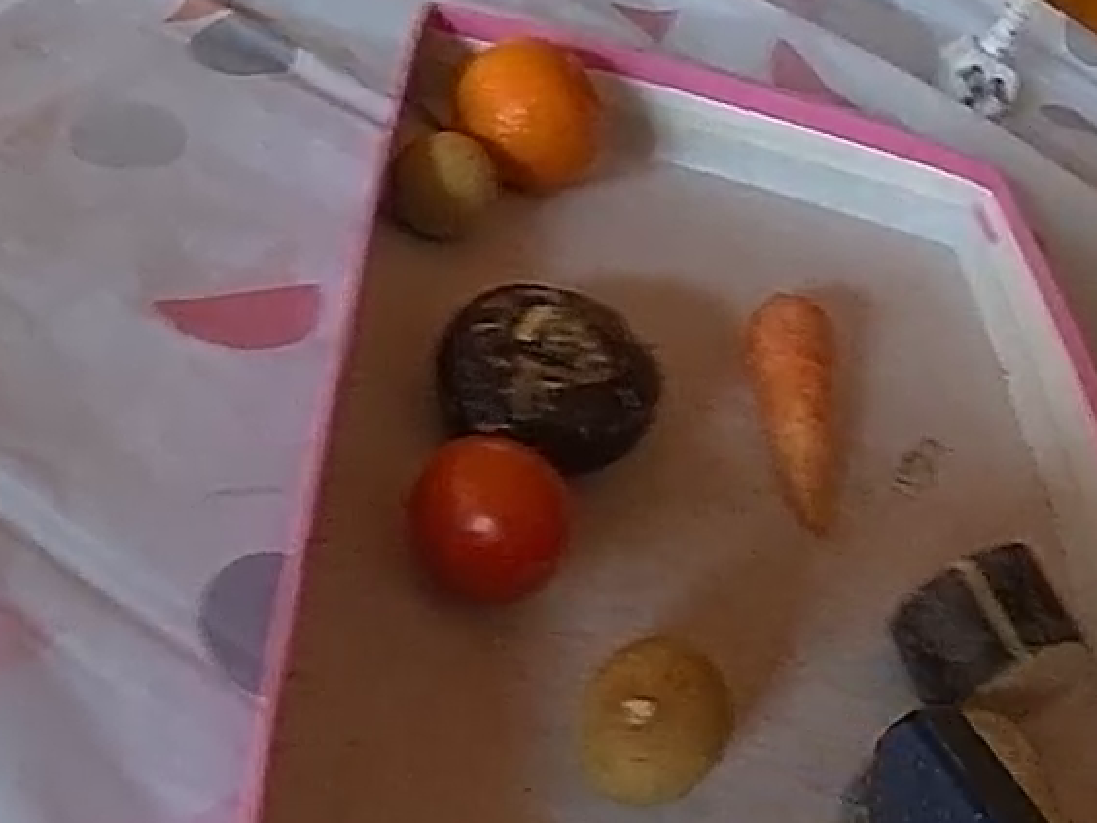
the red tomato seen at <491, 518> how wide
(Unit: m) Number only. 0.028
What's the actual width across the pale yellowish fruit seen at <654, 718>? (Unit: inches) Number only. 1.1
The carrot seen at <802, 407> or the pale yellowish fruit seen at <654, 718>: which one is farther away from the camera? carrot
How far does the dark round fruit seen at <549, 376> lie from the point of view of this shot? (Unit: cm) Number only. 22.9
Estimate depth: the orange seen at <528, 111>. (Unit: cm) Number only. 29.4
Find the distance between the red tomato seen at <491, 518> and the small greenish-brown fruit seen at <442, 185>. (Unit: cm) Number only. 10.3
